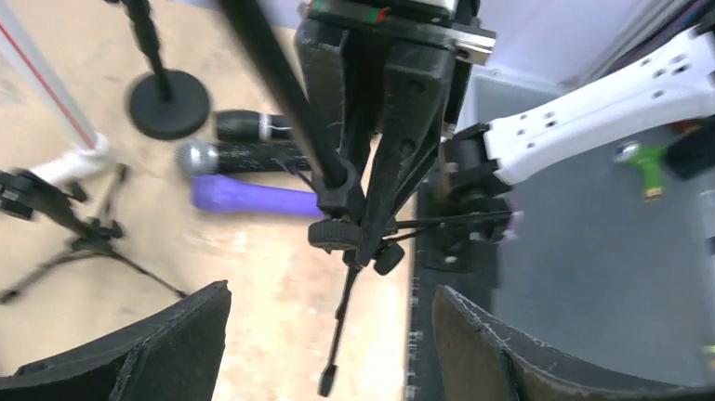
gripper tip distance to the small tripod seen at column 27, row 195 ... 27.9 cm
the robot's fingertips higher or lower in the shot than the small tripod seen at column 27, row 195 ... lower
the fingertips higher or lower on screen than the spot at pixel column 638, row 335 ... higher
